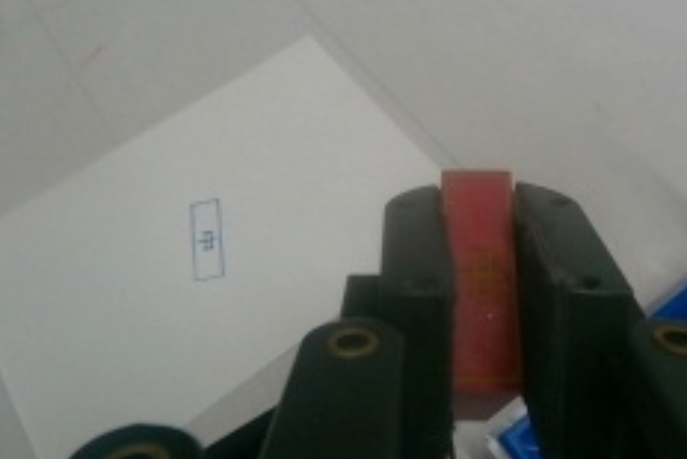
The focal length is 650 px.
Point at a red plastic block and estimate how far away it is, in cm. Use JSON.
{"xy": [475, 191], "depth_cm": 10.9}
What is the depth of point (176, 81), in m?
0.25
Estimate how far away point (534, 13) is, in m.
0.25
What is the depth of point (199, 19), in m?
0.27
